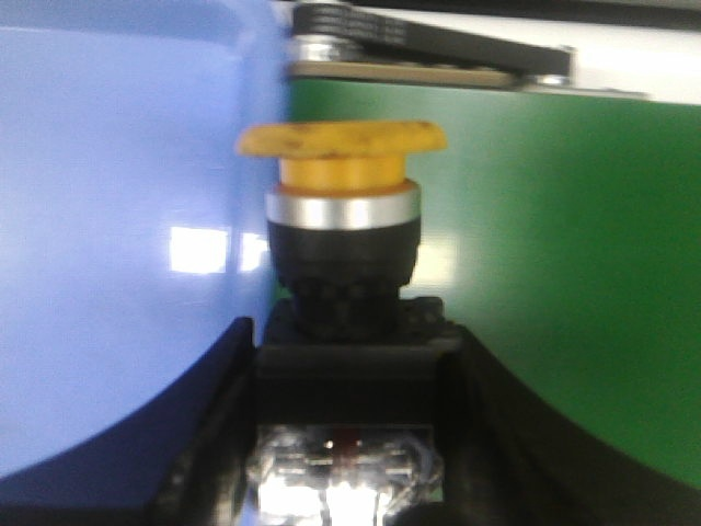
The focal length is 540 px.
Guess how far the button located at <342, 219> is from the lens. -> 96 mm
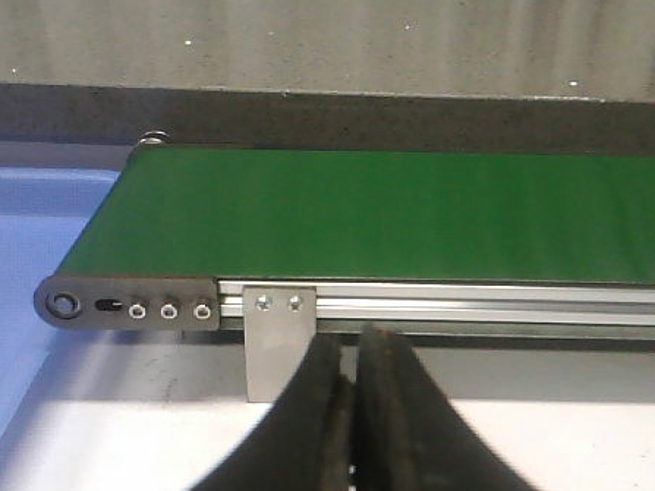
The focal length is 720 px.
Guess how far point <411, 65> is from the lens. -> 548 mm
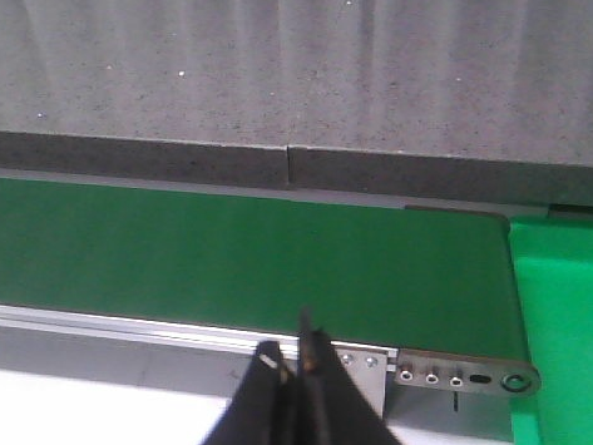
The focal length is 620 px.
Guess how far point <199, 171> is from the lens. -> 554 mm
